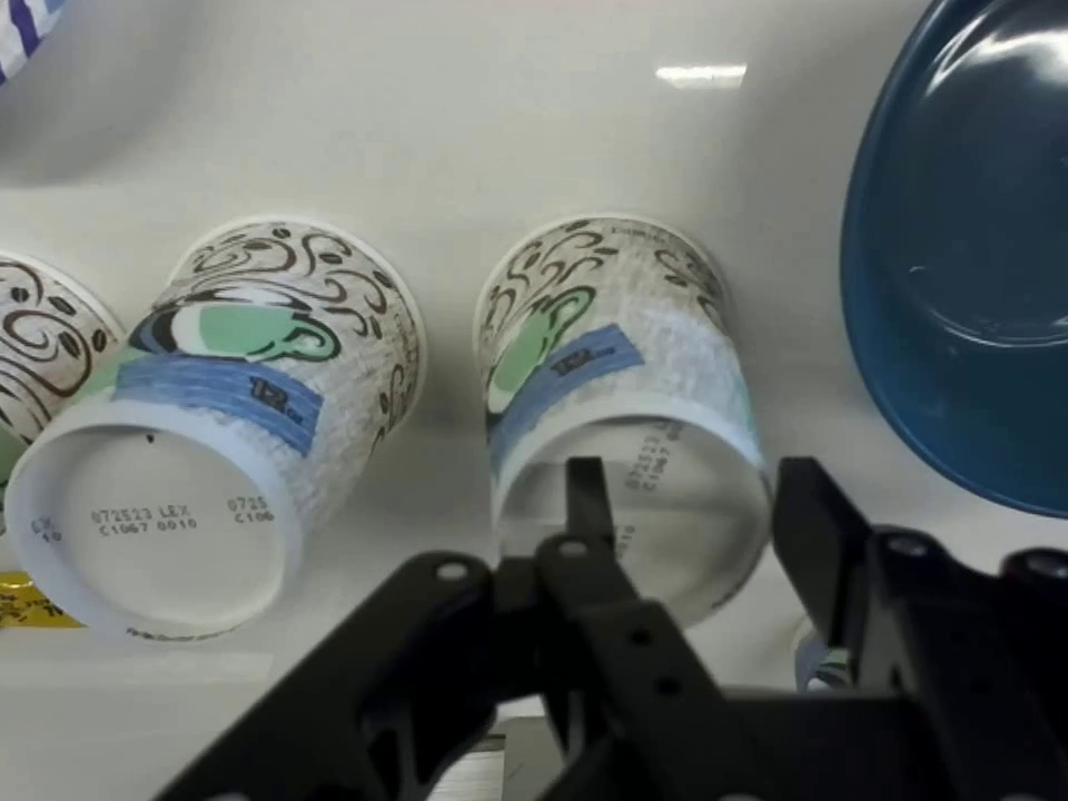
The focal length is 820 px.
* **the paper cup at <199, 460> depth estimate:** 17 centimetres
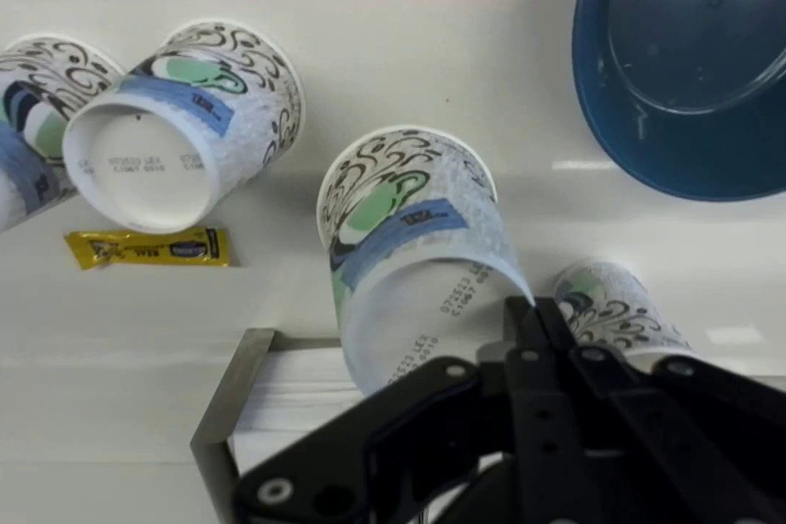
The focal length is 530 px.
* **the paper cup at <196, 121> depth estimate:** 22 centimetres
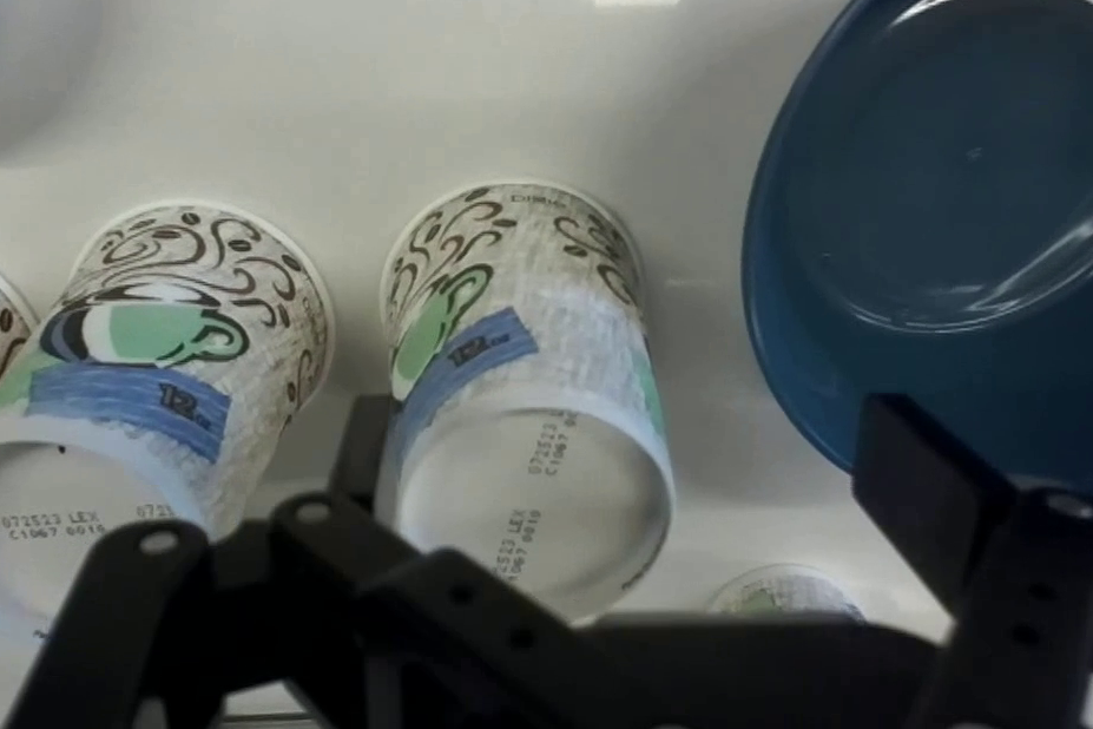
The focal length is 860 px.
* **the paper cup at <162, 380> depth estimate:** 20 centimetres
